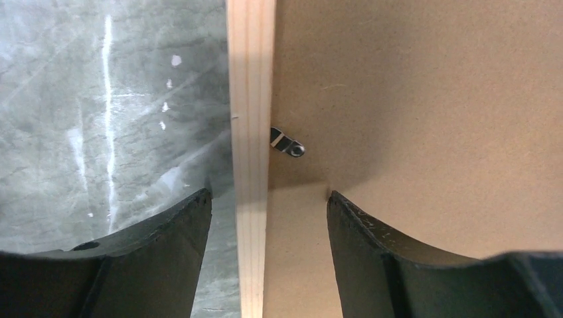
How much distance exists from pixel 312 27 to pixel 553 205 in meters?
0.211

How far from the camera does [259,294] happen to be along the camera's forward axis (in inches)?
8.22

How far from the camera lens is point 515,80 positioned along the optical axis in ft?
0.441

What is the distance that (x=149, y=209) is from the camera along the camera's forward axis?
0.151 m

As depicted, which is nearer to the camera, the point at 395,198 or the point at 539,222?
the point at 395,198

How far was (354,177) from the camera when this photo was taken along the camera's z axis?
0.512 feet

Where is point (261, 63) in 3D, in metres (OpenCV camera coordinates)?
(-0.007, -0.039, 0.114)

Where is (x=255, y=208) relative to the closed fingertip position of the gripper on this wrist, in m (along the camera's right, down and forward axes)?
(-0.008, 0.009, 0.008)

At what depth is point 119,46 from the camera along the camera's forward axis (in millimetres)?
103

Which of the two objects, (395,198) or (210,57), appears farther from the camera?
(395,198)

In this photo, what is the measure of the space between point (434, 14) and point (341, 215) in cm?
8.8

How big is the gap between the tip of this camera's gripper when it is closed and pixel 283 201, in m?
0.013

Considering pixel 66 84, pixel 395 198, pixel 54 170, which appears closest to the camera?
pixel 66 84

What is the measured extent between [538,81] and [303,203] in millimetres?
130

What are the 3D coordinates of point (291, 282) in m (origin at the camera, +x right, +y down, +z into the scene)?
(0.008, 0.087, 0.205)

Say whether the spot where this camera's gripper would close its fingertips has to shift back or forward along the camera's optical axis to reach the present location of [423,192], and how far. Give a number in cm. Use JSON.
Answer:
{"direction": "forward", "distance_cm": 2.0}

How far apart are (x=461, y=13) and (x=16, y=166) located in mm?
199

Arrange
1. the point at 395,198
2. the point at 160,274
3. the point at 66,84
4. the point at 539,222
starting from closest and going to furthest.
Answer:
the point at 160,274, the point at 66,84, the point at 395,198, the point at 539,222

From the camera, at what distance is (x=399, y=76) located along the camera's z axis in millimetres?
126

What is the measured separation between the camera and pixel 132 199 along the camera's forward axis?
0.145m

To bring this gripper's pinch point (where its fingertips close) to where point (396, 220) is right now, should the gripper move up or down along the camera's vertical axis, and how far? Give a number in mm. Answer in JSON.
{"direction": "down", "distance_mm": 20}

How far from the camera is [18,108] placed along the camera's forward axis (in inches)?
4.30

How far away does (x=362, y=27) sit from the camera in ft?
0.367

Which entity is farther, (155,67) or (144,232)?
(155,67)

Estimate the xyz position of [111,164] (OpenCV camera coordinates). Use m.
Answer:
(-0.078, 0.002, 0.131)

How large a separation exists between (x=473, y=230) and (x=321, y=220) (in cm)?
11.3

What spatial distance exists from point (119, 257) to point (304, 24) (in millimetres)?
97
